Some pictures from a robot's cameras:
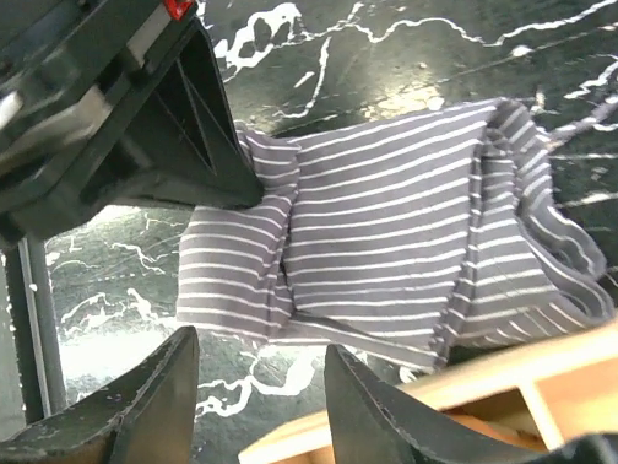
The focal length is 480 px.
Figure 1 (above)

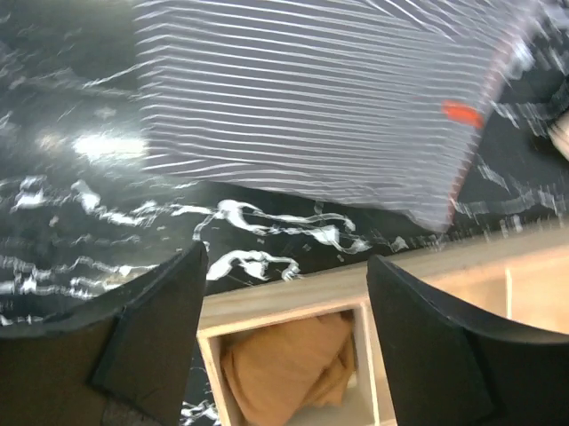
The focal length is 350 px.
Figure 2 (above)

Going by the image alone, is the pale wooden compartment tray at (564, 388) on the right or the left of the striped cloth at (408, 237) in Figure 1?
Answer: right
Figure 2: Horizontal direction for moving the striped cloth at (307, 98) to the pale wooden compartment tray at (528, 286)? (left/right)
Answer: right
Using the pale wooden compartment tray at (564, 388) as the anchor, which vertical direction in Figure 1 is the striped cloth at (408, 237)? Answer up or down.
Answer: up
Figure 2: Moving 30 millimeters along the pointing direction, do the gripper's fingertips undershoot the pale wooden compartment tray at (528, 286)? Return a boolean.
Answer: True
